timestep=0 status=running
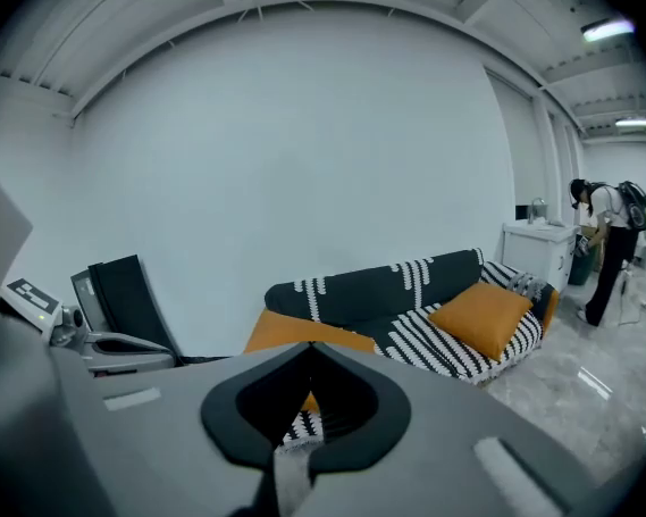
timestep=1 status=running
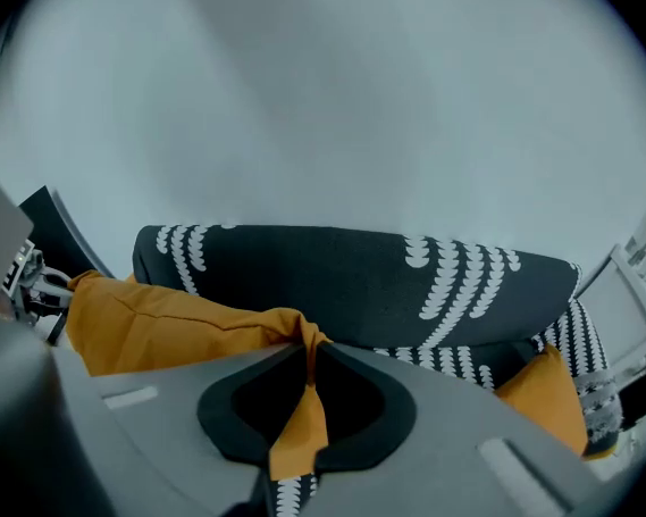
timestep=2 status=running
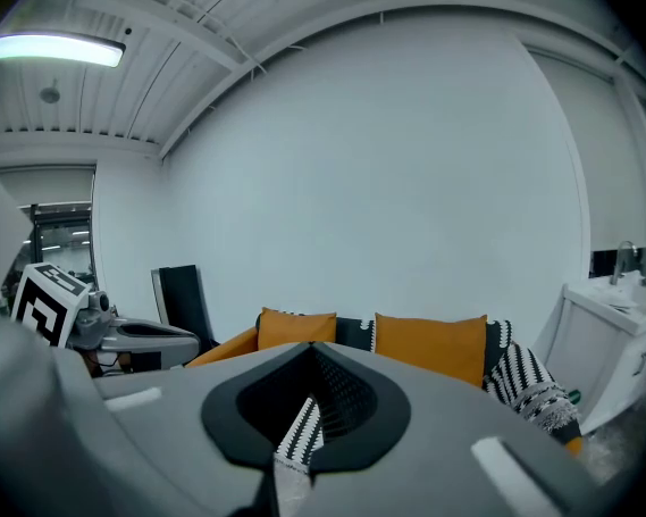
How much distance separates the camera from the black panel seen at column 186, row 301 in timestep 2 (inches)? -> About 59.6 in.
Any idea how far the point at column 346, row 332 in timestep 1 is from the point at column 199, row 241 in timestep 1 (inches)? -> About 16.2 in.
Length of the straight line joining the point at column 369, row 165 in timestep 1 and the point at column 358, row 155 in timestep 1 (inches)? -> About 1.0 in.
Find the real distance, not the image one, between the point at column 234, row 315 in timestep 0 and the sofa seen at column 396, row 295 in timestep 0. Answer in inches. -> About 42.3 in.
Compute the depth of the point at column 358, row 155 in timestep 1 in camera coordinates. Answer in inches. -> About 9.7 in.
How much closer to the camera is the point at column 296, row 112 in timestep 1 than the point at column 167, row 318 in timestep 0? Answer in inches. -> 31.9 in.
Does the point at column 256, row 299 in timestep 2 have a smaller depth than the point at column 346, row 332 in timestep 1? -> No.
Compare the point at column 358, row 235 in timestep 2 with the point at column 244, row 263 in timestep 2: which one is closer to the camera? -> The point at column 358, row 235 in timestep 2.
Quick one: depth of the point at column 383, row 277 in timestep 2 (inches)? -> About 34.0 in.
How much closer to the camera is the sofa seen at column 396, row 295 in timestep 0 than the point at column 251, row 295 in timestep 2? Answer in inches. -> 11.2 in.
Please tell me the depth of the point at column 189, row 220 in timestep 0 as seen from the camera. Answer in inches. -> About 35.4 in.
